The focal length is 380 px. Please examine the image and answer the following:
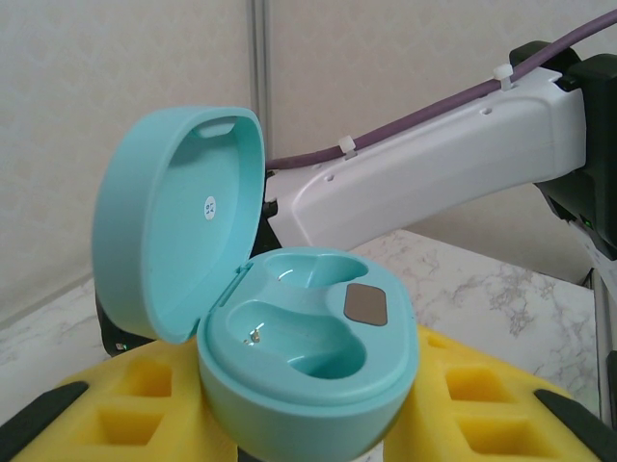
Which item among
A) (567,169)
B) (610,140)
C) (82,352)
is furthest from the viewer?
(82,352)

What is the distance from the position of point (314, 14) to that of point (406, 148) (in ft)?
2.127

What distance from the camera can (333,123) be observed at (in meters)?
0.825

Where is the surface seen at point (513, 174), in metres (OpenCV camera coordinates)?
(0.119, -0.032, 0.215)

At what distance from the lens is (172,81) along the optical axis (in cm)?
66.4

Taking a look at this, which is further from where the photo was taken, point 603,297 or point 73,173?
point 603,297

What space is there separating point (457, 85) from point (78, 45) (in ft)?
1.963

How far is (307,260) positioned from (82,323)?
0.548 m

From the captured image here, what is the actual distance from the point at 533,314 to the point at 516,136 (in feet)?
1.547

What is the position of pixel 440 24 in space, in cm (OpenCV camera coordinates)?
(22.9, -35.1, 63.7)

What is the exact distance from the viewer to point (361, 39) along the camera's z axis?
715mm

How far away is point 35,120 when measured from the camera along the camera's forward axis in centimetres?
49.4

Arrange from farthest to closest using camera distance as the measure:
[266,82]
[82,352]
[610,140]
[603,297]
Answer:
1. [266,82]
2. [603,297]
3. [82,352]
4. [610,140]

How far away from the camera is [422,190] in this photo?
0.221 m

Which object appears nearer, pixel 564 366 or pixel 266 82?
pixel 564 366

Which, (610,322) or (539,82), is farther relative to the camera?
(610,322)

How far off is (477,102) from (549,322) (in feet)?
1.595

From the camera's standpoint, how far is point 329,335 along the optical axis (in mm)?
71

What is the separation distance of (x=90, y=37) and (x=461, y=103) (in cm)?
53.1

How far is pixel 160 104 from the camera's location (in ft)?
2.161

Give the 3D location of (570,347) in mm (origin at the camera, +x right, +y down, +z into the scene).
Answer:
(367, 162, 518)

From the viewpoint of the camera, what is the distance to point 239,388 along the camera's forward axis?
5.7cm

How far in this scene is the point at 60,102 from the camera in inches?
20.24
